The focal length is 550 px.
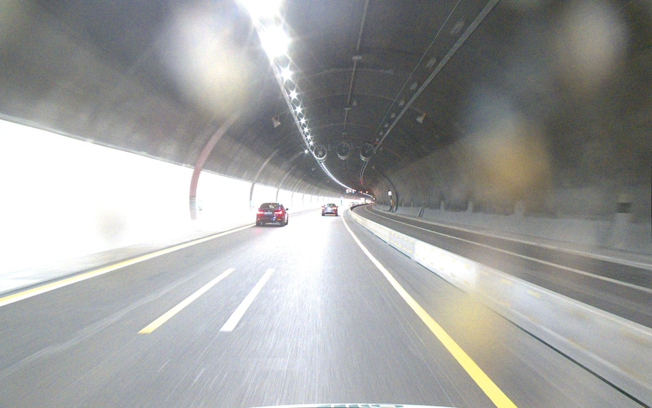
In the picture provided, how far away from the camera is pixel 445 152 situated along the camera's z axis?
40.0 metres

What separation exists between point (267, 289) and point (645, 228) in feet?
43.0

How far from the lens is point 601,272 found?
42.1 ft

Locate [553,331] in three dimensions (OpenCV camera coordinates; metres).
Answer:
(2.42, 1.35, 5.96)

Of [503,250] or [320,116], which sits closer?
[503,250]

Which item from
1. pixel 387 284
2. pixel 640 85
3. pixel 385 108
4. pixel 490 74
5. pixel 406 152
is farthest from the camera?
pixel 406 152

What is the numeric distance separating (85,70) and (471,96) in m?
18.6

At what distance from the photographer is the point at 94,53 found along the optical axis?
12.9m

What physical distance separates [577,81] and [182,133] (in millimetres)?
15083

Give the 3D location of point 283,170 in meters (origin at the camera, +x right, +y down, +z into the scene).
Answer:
(-5.42, -3.26, 62.08)

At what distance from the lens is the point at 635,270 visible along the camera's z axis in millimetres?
13336

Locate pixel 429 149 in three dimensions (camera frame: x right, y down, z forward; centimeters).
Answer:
(787, -390, 4386)

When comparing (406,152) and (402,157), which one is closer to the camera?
(406,152)

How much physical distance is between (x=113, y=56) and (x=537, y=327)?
11.7 m

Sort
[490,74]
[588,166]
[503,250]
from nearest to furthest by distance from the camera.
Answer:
1. [503,250]
2. [588,166]
3. [490,74]

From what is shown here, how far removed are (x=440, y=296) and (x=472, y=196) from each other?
98.4 ft

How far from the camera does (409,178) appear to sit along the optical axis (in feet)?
212

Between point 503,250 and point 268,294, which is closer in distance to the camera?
point 268,294

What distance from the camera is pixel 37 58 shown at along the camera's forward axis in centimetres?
1105

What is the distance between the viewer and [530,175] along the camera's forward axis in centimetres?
2650

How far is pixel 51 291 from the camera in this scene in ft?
30.1

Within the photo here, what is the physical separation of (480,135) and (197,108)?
52.8 ft

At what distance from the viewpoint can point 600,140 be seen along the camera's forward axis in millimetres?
19217
